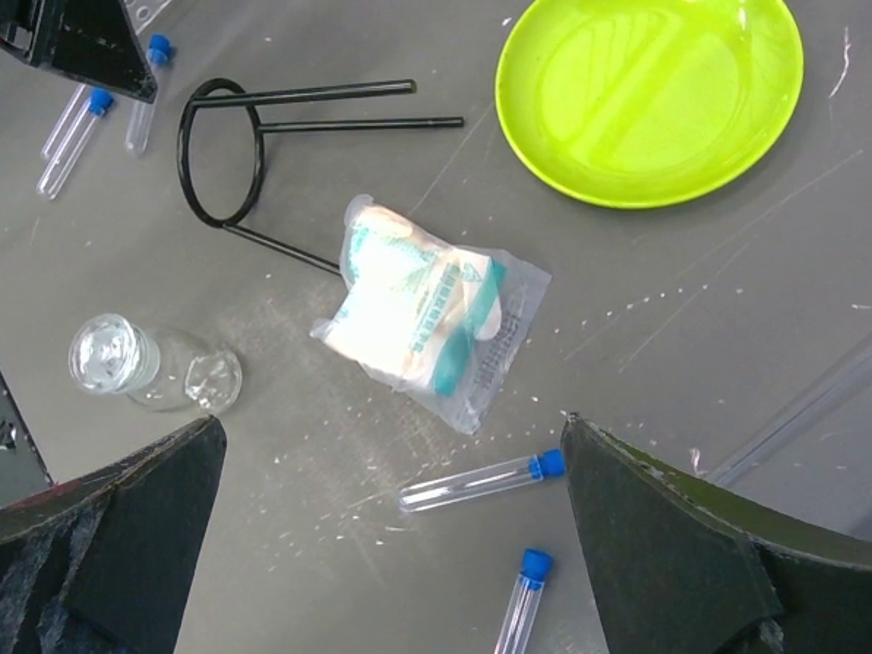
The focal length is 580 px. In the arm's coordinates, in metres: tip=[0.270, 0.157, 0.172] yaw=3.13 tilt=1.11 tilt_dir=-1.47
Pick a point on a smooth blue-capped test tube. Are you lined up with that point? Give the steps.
Smooth blue-capped test tube: pixel (161, 50)
Where the gripper would land, going straight down: (464, 461)
Offset right in the image: about -0.206 m
Offset up in the image: about 0.283 m
Image right, in the arm's axes = (cos(yaw), sin(yaw)) = (cos(3.13), sin(3.13)) = (-1.000, 0.012)
Image up, in the arm's axes = (-sin(yaw), cos(yaw)) = (-0.012, -1.000)
Move = offset right * image right + offset up * image up = -0.206 * (-1.000, 0.012) + 0.283 * (-0.012, -1.000) = (0.203, -0.285) m
Target = tip + move = (0.270, 0.157) + (0.203, -0.285) = (0.473, -0.128) m
Distance to move = sqrt(0.203^2 + (-0.285)^2) = 0.350 m
Lined up (within 0.02 m)? 0.350 >= 0.02, so no
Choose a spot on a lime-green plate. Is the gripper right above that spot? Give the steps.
Lime-green plate: pixel (635, 103)
Where the gripper would land, going straight down: (464, 461)
Offset right in the image: about 0.099 m
Offset up in the image: about 0.191 m
Image right, in the arm's axes = (cos(yaw), sin(yaw)) = (cos(3.13), sin(3.13)) = (-1.000, 0.012)
Image up, in the arm's axes = (-sin(yaw), cos(yaw)) = (-0.012, -1.000)
Move = offset right * image right + offset up * image up = 0.099 * (-1.000, 0.012) + 0.191 * (-0.012, -1.000) = (-0.101, -0.190) m
Target = tip + move = (0.270, 0.157) + (-0.101, -0.190) = (0.169, -0.033) m
Distance to move = sqrt((-0.101)^2 + (-0.190)^2) = 0.215 m
Lined up (within 0.02 m)? 0.215 >= 0.02, so no
